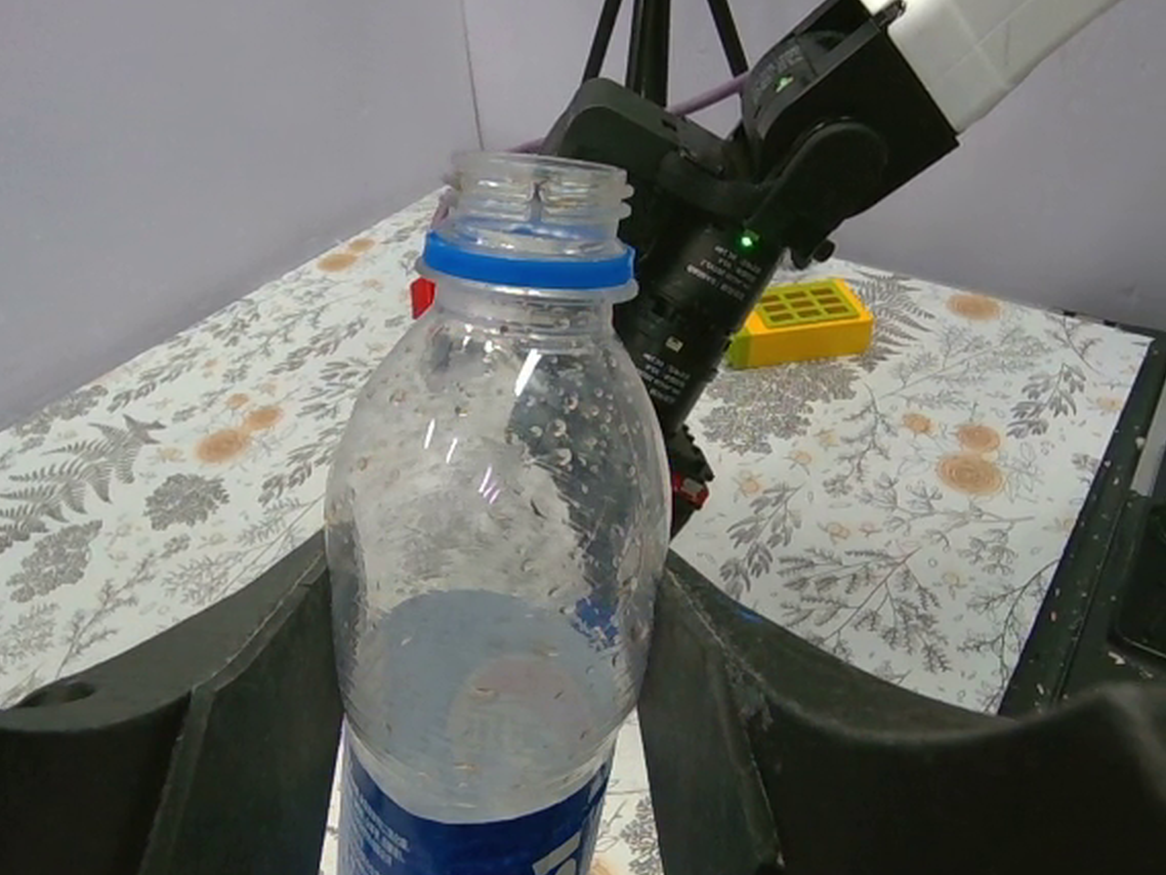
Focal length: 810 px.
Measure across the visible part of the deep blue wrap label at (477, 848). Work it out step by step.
True size ≈ 4.3 cm
Opposite edges: (341, 841), (591, 854)
Size in pixels = √((591 - 341)² + (854 - 841)²) = 250 px
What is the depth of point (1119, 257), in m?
0.650
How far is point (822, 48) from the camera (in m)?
0.305
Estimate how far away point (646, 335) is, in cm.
36.3
